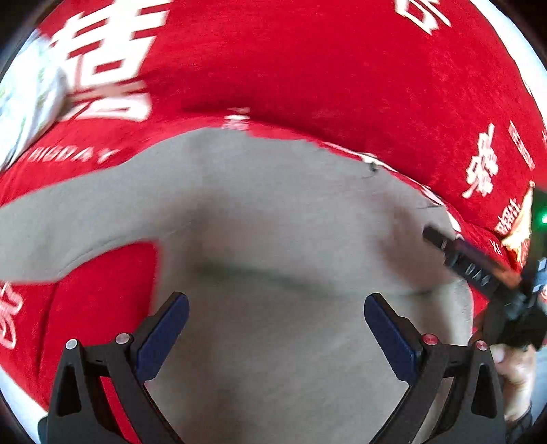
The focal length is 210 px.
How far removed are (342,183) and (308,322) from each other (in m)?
0.19

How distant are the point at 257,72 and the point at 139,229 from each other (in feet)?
0.83

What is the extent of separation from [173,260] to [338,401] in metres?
0.17

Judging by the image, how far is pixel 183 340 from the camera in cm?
12.3

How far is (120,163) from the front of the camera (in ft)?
0.74

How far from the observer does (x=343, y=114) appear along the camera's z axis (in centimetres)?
28.2

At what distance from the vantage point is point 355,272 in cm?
19.2

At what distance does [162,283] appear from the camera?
13.7 cm

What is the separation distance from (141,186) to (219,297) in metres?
0.14

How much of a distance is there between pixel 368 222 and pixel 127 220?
25.6 cm

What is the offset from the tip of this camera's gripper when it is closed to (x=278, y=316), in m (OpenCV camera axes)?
(0.002, 0.029, 0.021)

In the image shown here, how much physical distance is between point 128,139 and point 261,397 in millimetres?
375

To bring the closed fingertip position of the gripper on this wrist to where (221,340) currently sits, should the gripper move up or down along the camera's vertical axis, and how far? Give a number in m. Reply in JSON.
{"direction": "down", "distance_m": 0.041}

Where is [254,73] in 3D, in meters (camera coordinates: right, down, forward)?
(-0.030, -0.225, 0.234)

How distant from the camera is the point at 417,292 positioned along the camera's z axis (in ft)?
0.66

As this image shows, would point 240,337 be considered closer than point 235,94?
Yes

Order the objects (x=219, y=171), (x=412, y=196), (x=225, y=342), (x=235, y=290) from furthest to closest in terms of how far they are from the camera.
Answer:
(x=412, y=196), (x=219, y=171), (x=235, y=290), (x=225, y=342)

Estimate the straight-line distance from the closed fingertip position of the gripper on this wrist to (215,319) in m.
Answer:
0.05

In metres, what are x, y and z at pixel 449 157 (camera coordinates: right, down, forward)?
(0.355, -0.154, 0.301)

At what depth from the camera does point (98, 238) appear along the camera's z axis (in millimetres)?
136

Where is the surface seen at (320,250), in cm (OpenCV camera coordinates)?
(4.2, 1.6, 19.5)

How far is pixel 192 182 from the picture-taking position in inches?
7.63

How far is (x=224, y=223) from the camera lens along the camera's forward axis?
7.05 inches

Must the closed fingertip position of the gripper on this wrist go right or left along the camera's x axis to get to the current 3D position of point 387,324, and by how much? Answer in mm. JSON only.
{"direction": "right", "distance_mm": 50}

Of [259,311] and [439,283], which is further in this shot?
[439,283]

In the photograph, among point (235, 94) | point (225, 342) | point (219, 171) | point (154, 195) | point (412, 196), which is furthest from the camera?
point (412, 196)

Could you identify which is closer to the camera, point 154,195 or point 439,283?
point 154,195
